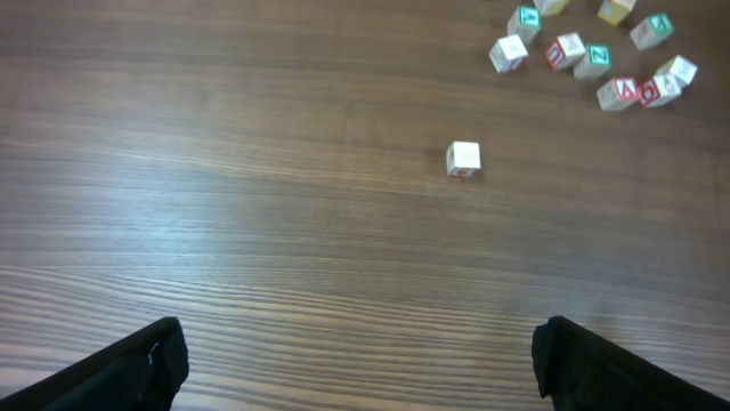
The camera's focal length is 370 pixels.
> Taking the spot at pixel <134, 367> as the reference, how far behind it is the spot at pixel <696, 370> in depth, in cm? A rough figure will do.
33 cm
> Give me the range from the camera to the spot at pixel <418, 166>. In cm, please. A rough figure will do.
43 cm
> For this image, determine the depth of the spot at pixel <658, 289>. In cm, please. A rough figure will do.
43 cm
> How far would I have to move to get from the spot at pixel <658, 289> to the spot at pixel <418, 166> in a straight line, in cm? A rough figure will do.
31 cm
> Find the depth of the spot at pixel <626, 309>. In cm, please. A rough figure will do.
42 cm
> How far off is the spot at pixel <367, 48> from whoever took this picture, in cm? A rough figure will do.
47 cm
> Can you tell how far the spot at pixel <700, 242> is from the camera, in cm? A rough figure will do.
45 cm
